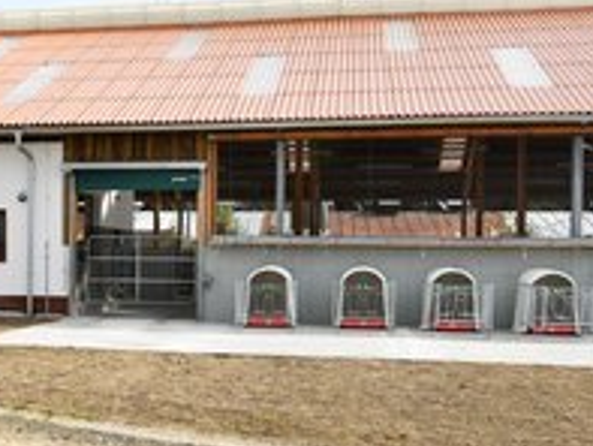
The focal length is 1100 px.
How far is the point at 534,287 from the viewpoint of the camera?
16.7 m

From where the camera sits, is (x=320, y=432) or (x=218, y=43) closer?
(x=320, y=432)

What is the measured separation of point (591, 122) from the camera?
16.8 meters

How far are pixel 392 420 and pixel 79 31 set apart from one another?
1581 cm

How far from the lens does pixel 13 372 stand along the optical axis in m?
11.6

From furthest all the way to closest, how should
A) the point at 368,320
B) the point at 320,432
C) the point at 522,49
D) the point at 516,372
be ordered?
1. the point at 522,49
2. the point at 368,320
3. the point at 516,372
4. the point at 320,432

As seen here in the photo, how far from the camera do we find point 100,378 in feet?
37.3

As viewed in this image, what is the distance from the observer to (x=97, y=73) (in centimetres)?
1984

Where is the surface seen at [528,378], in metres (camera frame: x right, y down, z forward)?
(2.33, 1.59, 12.35)

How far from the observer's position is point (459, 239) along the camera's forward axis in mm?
17200

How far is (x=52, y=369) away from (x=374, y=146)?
7.67 m

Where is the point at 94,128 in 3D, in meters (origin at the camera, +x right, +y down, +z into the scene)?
(-3.14, -1.48, 17.09)

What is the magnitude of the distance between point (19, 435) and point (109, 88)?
11.4 m

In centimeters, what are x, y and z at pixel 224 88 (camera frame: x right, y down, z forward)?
(-122, -226, 1867)

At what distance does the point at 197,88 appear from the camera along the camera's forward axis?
18704mm

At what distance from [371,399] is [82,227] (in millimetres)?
8840

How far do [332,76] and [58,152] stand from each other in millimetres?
4903

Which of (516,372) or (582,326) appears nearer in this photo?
(516,372)

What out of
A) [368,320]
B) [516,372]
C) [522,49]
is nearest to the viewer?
[516,372]

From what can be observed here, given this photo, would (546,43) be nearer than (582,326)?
No

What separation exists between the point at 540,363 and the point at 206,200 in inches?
235

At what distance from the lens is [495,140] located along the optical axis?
17.9 m

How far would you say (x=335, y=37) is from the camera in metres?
22.0
